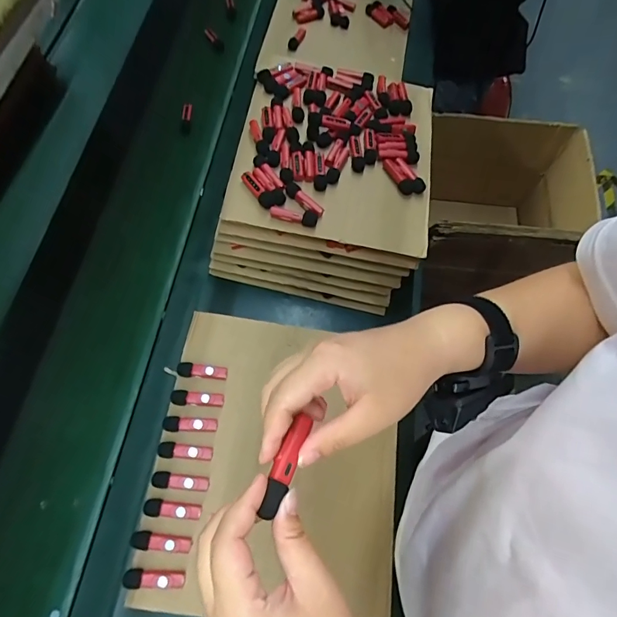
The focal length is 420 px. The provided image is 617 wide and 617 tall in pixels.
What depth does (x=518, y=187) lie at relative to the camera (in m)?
1.162

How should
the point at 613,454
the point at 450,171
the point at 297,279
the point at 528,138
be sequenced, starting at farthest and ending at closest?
the point at 450,171 > the point at 528,138 > the point at 297,279 > the point at 613,454

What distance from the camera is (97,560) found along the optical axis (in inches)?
21.55

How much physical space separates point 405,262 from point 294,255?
165 mm

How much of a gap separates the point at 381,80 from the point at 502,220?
0.756 metres

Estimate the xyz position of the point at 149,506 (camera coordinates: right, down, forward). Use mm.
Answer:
(-185, 230, 488)

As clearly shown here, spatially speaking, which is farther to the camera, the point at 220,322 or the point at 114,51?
the point at 114,51

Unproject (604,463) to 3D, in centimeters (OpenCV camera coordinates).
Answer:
(14.7, 7.7, 20.9)

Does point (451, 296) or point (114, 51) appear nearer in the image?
point (114, 51)

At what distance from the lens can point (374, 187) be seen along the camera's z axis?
2.083ft

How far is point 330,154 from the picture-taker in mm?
637

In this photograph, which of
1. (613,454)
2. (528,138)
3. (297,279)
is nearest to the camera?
(613,454)

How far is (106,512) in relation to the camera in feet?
1.886

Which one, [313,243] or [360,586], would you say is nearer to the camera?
[360,586]

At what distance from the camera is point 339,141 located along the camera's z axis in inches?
25.62

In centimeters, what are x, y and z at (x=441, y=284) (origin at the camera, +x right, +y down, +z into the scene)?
(34.9, -6.4, 110.4)

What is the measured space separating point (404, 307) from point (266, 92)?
440 mm

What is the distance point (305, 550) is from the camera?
23.6 centimetres

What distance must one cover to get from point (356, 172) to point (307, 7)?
52.4cm

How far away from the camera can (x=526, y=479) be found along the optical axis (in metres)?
0.245

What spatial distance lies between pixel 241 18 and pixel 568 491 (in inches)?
43.15

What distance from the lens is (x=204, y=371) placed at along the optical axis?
1.806ft

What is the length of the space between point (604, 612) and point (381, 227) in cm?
49.5
